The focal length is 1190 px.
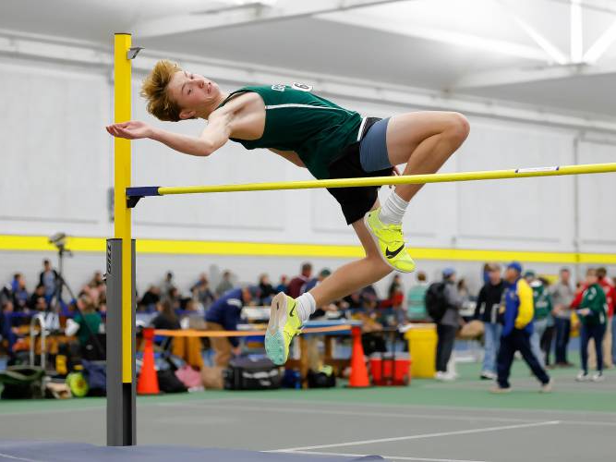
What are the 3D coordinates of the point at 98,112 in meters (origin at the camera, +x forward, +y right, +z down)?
(25.34, -4.45, -2.52)

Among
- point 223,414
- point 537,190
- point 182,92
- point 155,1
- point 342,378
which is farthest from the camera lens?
point 537,190

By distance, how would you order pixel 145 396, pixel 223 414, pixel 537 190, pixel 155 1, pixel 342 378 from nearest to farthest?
pixel 223 414 < pixel 145 396 < pixel 342 378 < pixel 155 1 < pixel 537 190

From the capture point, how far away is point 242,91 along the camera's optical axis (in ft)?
19.5

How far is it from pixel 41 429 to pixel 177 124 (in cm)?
1500

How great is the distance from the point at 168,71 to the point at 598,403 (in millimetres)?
9606

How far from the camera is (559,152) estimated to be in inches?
1390

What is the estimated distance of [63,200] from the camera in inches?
978

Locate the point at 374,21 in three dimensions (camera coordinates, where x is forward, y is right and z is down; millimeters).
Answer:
(24956, 1392, -4379)

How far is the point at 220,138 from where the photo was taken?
557 cm

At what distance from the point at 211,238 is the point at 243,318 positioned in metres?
7.04

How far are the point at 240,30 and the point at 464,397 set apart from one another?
11.9 meters

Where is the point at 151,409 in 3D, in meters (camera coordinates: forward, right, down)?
(13.57, -1.77, 2.03)

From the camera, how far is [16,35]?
78.3 feet

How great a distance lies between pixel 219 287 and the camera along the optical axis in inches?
1050

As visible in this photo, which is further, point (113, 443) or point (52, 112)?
point (52, 112)

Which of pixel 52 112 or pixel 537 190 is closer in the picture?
pixel 52 112

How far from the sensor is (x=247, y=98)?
19.3 ft

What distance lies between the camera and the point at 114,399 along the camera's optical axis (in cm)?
660

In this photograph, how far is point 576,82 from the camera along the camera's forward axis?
31053mm

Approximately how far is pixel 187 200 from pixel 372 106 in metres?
6.09

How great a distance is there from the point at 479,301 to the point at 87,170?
10165 mm

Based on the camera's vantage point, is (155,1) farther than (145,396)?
Yes
